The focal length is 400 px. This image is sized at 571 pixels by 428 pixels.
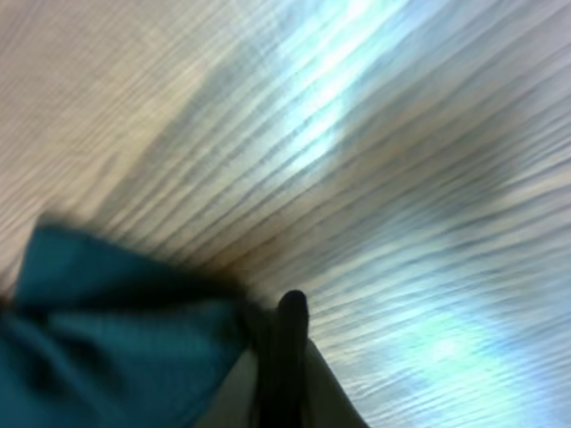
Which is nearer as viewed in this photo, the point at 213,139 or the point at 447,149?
the point at 447,149

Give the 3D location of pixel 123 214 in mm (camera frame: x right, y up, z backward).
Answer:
(-98, 0, -239)

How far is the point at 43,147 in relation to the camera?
0.239 m

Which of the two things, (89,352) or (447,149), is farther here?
(89,352)

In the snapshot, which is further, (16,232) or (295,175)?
(16,232)

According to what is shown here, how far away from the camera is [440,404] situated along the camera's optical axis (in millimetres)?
224

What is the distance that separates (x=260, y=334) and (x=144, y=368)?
3.58 inches

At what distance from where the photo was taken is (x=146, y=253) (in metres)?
0.243

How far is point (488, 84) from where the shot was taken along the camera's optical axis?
0.171 metres

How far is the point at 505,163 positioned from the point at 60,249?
263mm

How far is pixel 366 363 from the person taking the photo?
22.8 cm

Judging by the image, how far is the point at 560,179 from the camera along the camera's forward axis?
175 millimetres

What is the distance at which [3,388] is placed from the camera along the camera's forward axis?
1.019 feet

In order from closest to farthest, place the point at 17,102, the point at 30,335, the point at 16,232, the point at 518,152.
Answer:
the point at 518,152, the point at 17,102, the point at 16,232, the point at 30,335

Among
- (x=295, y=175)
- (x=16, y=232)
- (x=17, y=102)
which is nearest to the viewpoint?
(x=295, y=175)

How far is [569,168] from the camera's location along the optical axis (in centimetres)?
17.3

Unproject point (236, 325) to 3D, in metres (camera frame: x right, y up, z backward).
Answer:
(-0.029, -0.067, -0.238)

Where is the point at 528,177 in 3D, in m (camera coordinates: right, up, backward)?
(0.108, 0.016, -0.178)

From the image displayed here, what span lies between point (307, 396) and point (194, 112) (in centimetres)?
17.4

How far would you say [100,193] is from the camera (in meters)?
0.238

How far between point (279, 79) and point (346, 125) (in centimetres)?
4.0

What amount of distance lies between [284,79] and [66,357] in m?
0.247

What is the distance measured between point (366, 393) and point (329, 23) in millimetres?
201
